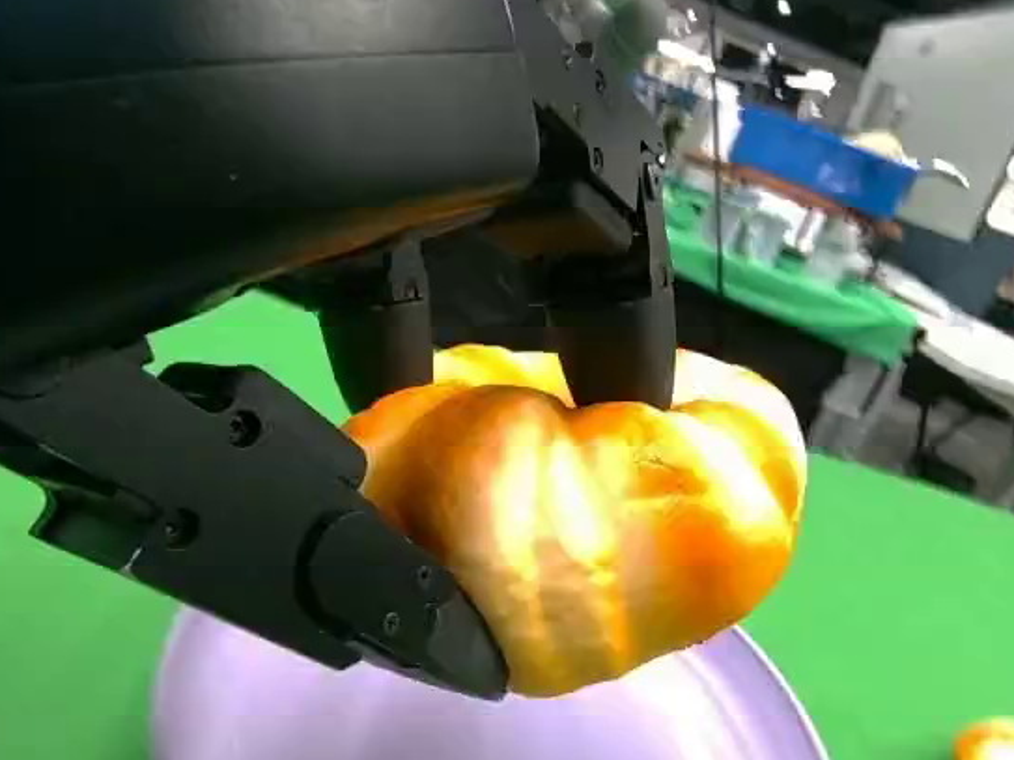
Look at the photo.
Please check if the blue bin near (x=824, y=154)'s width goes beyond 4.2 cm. yes
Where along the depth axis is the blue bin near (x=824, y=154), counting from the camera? 93.8 cm
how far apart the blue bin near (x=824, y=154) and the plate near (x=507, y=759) 90.7 cm
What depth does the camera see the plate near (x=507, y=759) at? 21.5 cm
